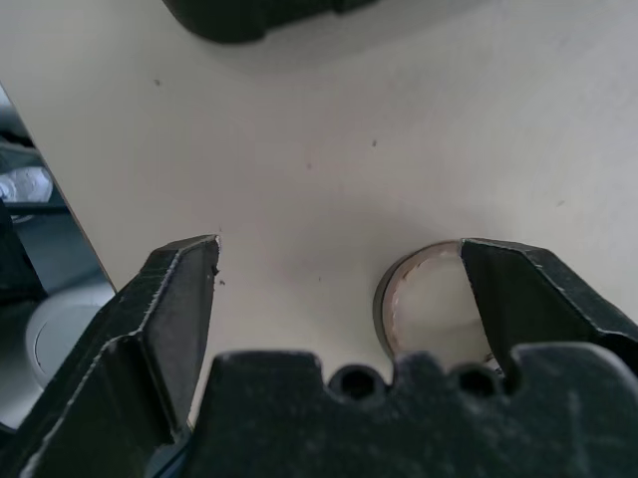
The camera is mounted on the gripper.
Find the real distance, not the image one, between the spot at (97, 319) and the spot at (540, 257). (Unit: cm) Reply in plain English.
Roughly 8.2 centimetres in a straight line.

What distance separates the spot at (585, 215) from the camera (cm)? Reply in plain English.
It's roughly 13.5 centimetres from the lens.

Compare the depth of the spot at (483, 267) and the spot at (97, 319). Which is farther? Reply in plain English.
The more distant is the spot at (483, 267).

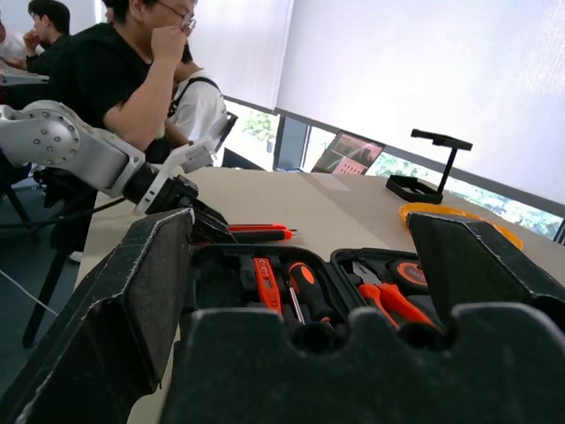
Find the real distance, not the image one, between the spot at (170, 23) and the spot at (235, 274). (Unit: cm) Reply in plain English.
Roughly 75.3 centimetres in a straight line.

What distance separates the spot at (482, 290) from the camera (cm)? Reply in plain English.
It's roughly 6.9 centimetres from the lens.

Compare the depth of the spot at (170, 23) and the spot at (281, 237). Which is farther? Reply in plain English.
The more distant is the spot at (170, 23).

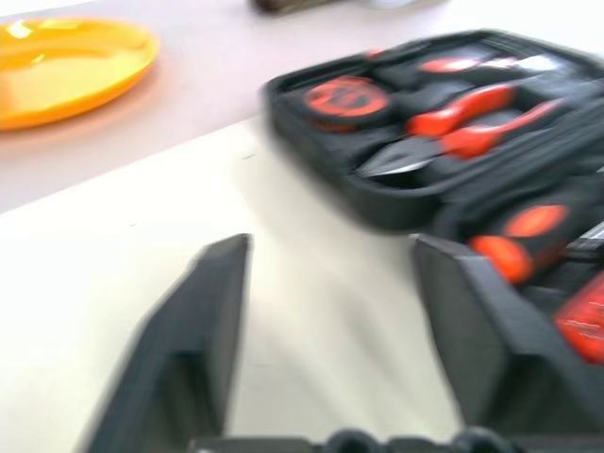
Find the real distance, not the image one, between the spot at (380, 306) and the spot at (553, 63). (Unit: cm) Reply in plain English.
Roughly 26.5 centimetres in a straight line.

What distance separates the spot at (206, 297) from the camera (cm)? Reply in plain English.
It's roughly 7.3 centimetres from the lens.

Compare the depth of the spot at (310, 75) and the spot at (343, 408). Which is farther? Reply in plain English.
The more distant is the spot at (310, 75).

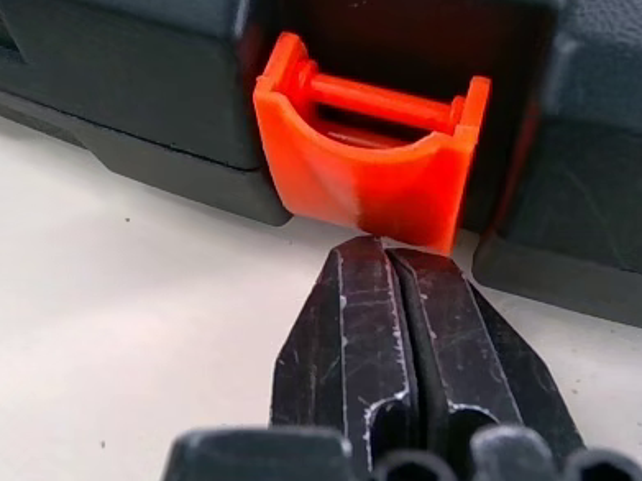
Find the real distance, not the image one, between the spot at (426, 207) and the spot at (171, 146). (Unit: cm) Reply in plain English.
Roughly 3.9 centimetres in a straight line.

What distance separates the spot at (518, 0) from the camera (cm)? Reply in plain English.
It's roughly 6.2 centimetres from the lens.

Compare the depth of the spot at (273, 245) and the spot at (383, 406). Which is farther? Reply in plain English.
The more distant is the spot at (273, 245).

